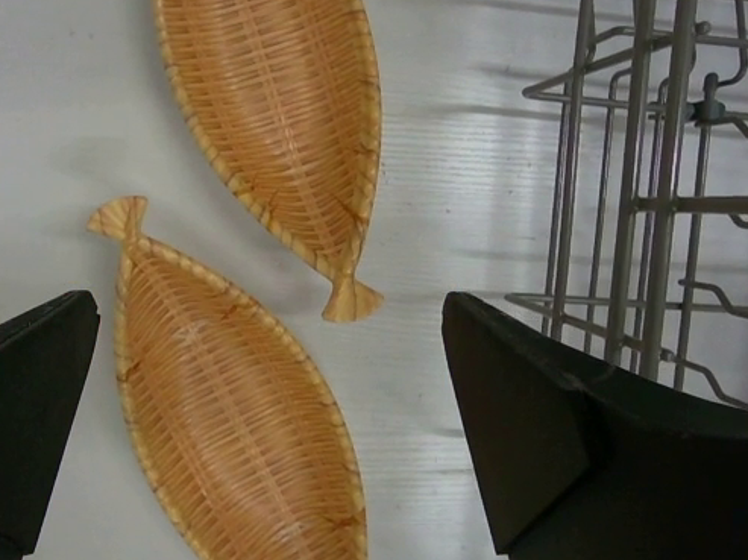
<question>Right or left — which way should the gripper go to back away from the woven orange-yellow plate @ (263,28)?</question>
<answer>right</answer>
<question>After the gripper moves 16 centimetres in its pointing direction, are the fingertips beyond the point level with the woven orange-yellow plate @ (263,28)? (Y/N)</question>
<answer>N</answer>
